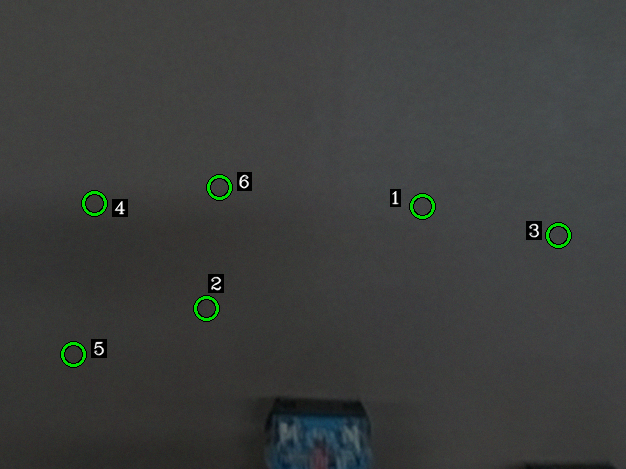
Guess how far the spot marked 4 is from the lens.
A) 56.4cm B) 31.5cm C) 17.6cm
B
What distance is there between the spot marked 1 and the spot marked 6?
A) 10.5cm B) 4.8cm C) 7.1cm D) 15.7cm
C
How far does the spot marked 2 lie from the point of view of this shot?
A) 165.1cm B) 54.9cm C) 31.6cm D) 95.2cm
C
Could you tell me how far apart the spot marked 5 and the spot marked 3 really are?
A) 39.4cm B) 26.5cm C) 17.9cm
C
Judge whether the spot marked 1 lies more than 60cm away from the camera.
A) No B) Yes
A
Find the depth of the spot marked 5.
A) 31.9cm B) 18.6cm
A
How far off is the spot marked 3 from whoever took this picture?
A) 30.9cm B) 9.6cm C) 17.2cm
A
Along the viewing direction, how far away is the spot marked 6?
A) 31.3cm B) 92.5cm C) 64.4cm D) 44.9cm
A
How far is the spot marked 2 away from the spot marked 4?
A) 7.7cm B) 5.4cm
B
